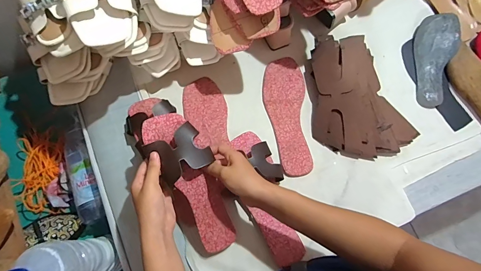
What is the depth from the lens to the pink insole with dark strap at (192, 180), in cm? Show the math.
Edges: (160, 116), (223, 250)
Actual span across the view ~ 23.3 cm
Apparent span = sqrt((223 - 160)**2 + (250 - 116)**2) = 148 px
Focal length ~ 300 px
Depth = focal length * actual span / apparent span = 300 * 23.3 / 148 = 47.2 cm
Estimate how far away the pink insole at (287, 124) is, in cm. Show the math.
Edges: (280, 58), (292, 176)
Actual span across the view ~ 23.3 cm
Apparent span = sqrt((292 - 280)**2 + (176 - 58)**2) = 119 px
Depth = focal length * actual span / apparent span = 300 * 23.3 / 119 = 58.7 cm
